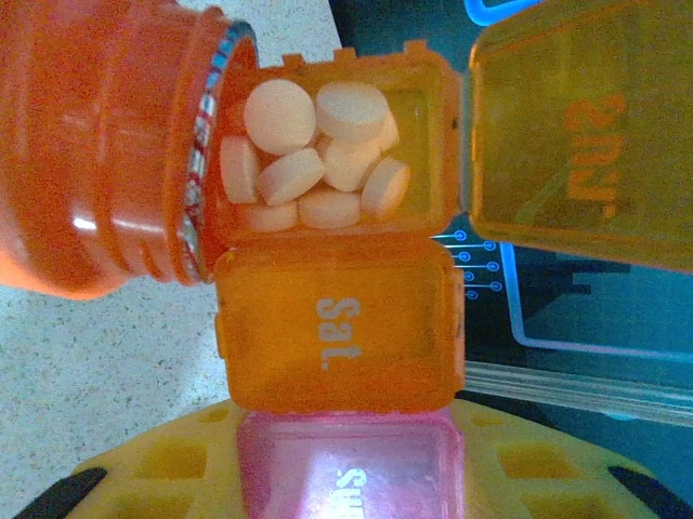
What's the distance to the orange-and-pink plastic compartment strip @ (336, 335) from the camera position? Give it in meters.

Depth: 0.069 m.

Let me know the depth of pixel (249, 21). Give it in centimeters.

I'd estimate 37.1 cm.

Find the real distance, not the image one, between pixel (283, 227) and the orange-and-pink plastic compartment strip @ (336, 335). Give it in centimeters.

~2.0 cm

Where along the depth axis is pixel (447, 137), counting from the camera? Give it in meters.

It's about 0.067 m away.

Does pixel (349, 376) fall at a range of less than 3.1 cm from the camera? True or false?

false

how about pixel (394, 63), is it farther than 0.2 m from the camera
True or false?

false

